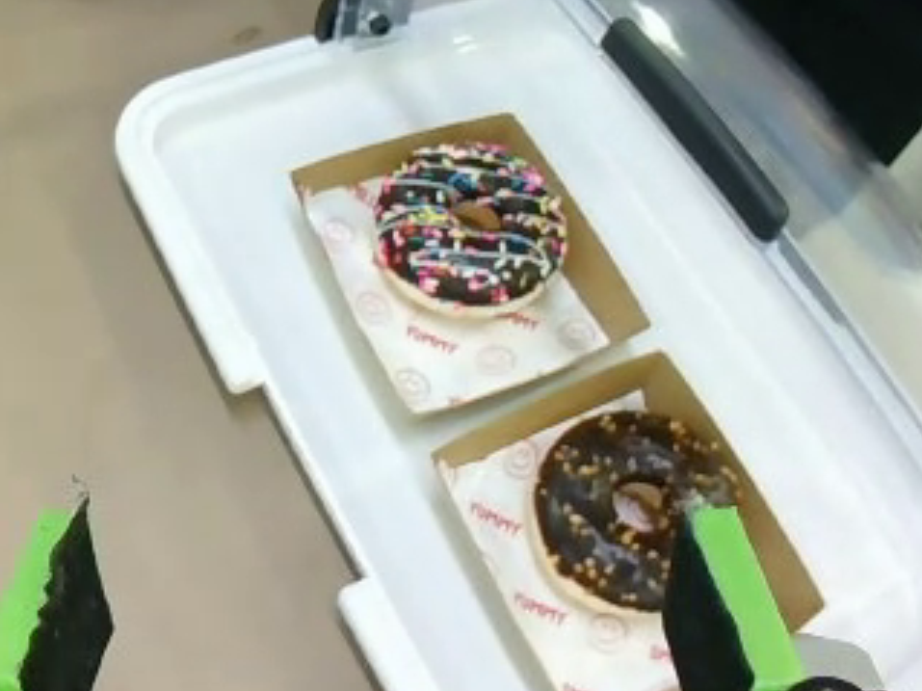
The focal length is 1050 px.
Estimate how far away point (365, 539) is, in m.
0.431
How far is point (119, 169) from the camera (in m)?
0.536
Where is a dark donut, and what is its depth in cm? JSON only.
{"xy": [666, 466], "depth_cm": 44.0}
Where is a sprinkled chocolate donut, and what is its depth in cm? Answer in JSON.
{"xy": [466, 218], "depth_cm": 49.6}
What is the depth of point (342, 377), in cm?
47.6
